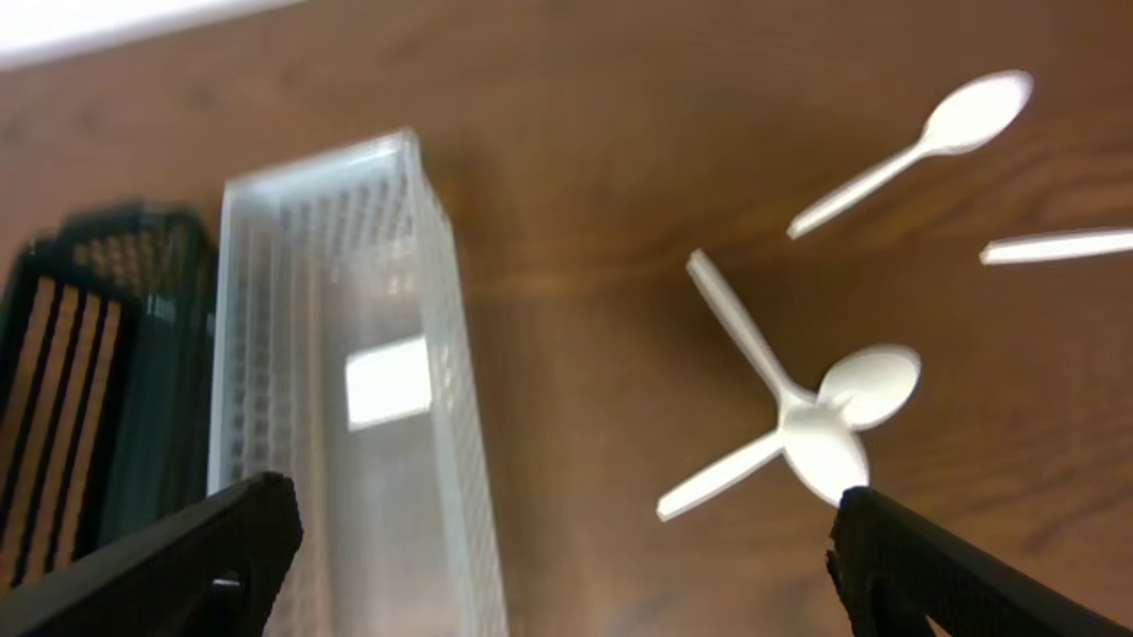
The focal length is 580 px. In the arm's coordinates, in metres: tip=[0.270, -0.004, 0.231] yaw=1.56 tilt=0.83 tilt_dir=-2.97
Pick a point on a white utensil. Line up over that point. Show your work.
White utensil: at (1055, 246)
Where the gripper would land: (647, 542)
Gap right in the image ≈ 0.245 m
Gap up in the image ≈ 0.162 m
Image right, in the arm's axes = (cos(yaw), sin(yaw)) = (cos(1.56), sin(1.56)) = (0.011, 1.000)
Image up, in the arm's axes = (-sin(yaw), cos(yaw)) = (-1.000, 0.011)
Move = gap right × image right + gap up × image up = 0.245 × (0.011, 1.000) + 0.162 × (-1.000, 0.011) = (-0.159, 0.247) m
New position = tip + move = (0.270, -0.004) + (-0.159, 0.247) = (0.111, 0.243) m
Distance to move = √((-0.159)² + 0.247²) = 0.294 m
Lined up to begin with (within 0.02 m)? 0.294 ≥ 0.02, so no
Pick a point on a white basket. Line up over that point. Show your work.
White basket: at (340, 280)
Where the gripper would land: (647, 542)
Gap right in the image ≈ -0.210 m
Gap up in the image ≈ 0.173 m
Image right, in the arm's axes = (cos(yaw), sin(yaw)) = (cos(1.56), sin(1.56)) = (0.011, 1.000)
Image up, in the arm's axes = (-sin(yaw), cos(yaw)) = (-1.000, 0.011)
Move = gap right × image right + gap up × image up = -0.210 × (0.011, 1.000) + 0.173 × (-1.000, 0.011) = (-0.175, -0.208) m
New position = tip + move = (0.270, -0.004) + (-0.175, -0.208) = (0.095, -0.212) m
Distance to move = √((-0.175)² + (-0.208)²) = 0.272 m
Lined up to begin with (within 0.02 m)? 0.272 ≥ 0.02, so no
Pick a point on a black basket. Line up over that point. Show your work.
Black basket: at (112, 283)
Where the gripper would land: (647, 542)
Gap right in the image ≈ -0.356 m
Gap up in the image ≈ 0.162 m
Image right, in the arm's axes = (cos(yaw), sin(yaw)) = (cos(1.56), sin(1.56)) = (0.011, 1.000)
Image up, in the arm's axes = (-sin(yaw), cos(yaw)) = (-1.000, 0.011)
Move = gap right × image right + gap up × image up = -0.356 × (0.011, 1.000) + 0.162 × (-1.000, 0.011) = (-0.166, -0.354) m
New position = tip + move = (0.270, -0.004) + (-0.166, -0.354) = (0.104, -0.358) m
Distance to move = √((-0.166)² + (-0.354)²) = 0.391 m
Lined up to begin with (within 0.02 m)? 0.391 ≥ 0.02, so no
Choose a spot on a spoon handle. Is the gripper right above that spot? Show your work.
Spoon handle: at (871, 179)
Where the gripper would land: (647, 542)
Gap right in the image ≈ 0.154 m
Gap up in the image ≈ 0.218 m
Image right, in the arm's axes = (cos(yaw), sin(yaw)) = (cos(1.56), sin(1.56)) = (0.011, 1.000)
Image up, in the arm's axes = (-sin(yaw), cos(yaw)) = (-1.000, 0.011)
Move = gap right × image right + gap up × image up = 0.154 × (0.011, 1.000) + 0.218 × (-1.000, 0.011) = (-0.216, 0.156) m
New position = tip + move = (0.270, -0.004) + (-0.216, 0.156) = (0.054, 0.152) m
Distance to move = √((-0.216)² + 0.156²) = 0.266 m
Lined up (within 0.02 m)? 0.266 ≥ 0.02, so no
